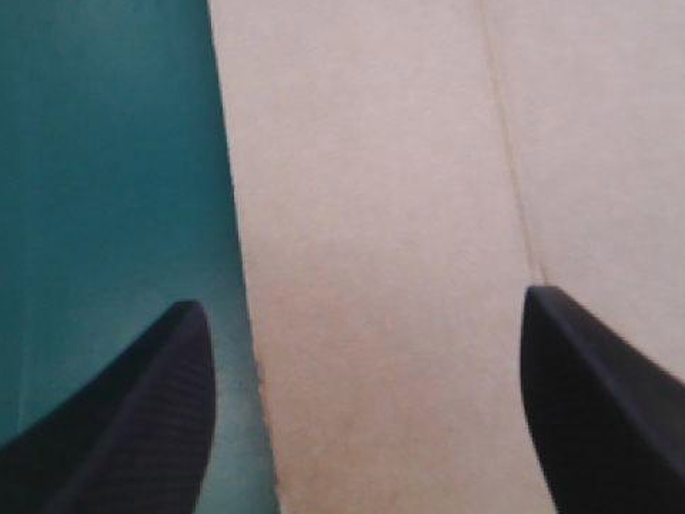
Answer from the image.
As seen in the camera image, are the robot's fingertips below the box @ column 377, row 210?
Yes.
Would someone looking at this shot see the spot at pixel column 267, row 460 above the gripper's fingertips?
No.
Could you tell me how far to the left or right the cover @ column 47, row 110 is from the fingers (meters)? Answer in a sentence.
The left/right gap between the gripper fingers and the cover @ column 47, row 110 measures 0.127 metres to the left.
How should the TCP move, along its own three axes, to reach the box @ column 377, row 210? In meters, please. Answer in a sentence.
The TCP reaches the box @ column 377, row 210 after a tool-frame translation of 0.007 metres to the right, 0.039 metres down and 0.138 metres forward.
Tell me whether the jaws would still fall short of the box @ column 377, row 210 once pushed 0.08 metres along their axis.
Yes.
